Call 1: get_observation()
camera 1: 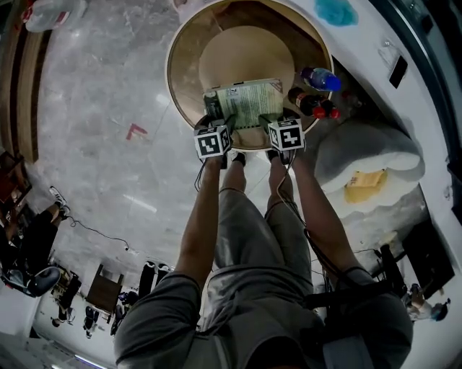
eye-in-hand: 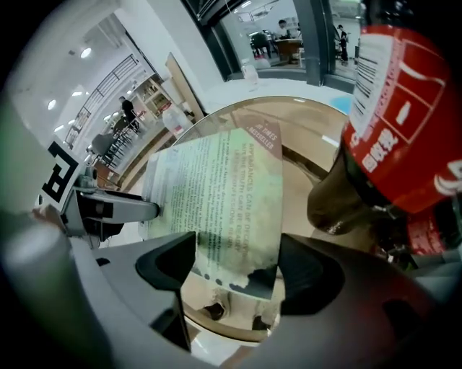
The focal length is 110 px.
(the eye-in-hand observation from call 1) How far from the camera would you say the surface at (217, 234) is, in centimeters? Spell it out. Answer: Eight centimetres.
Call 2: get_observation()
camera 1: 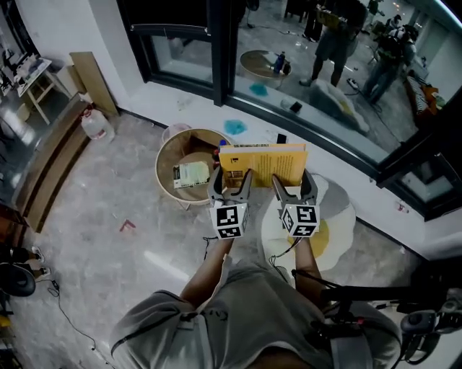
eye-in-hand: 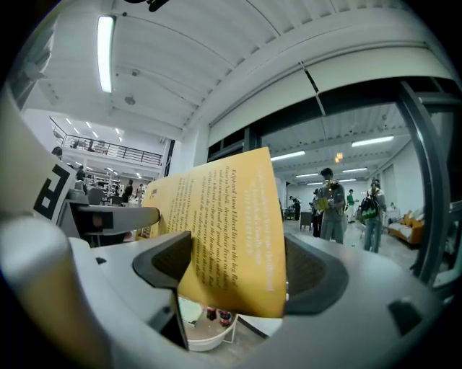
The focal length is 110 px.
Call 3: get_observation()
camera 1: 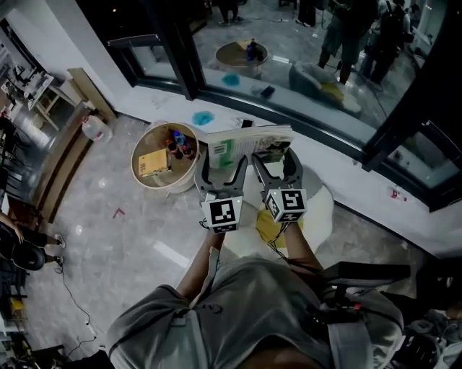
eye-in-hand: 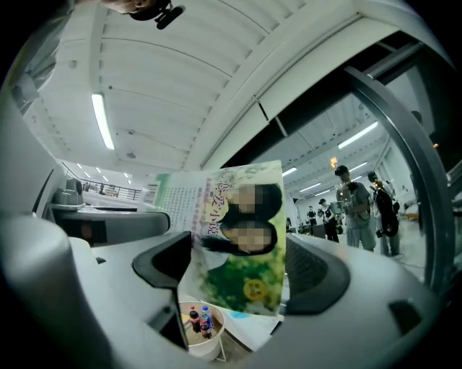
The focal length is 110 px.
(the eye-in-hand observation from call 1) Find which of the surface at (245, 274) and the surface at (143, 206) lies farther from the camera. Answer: The surface at (143, 206).
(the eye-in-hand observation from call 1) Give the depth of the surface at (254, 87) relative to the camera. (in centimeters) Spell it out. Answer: Fifty centimetres.
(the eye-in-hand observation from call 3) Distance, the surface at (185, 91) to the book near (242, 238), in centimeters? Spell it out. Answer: One hundred seventy-eight centimetres.
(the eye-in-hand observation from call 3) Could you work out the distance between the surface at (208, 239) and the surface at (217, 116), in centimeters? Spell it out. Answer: One hundred fifty-nine centimetres.
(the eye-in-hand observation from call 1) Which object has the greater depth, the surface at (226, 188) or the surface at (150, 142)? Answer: The surface at (150, 142).
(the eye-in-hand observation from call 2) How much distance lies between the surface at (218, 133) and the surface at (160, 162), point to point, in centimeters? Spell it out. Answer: Six hundred ninety-six centimetres.
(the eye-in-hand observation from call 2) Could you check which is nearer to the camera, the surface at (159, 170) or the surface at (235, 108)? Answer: The surface at (235, 108).
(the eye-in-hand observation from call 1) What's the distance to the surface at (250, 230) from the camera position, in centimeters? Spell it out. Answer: Eight centimetres.
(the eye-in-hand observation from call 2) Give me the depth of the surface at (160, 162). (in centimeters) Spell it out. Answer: Six hundred fifty-six centimetres.
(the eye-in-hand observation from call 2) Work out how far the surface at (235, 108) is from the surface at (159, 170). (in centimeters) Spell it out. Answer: Seven hundred twenty-nine centimetres.
